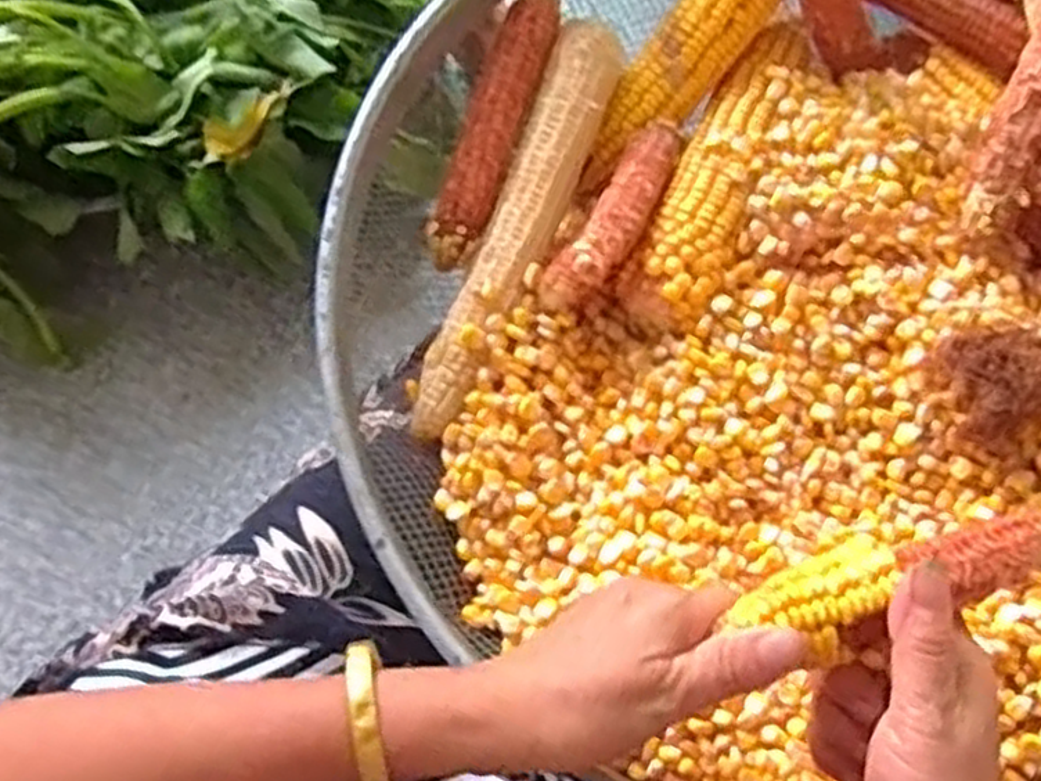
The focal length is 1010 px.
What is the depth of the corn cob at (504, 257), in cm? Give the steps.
Endpoints: (605, 23), (429, 441)
Physical size ~ 22.5 cm
Size in the image = sqrt((605 - 429)**2 + (441 - 23)**2) = 454 px
Depth = focal length * physical size / size in the image = 1010 * 22.5 / 454 = 50.1 cm
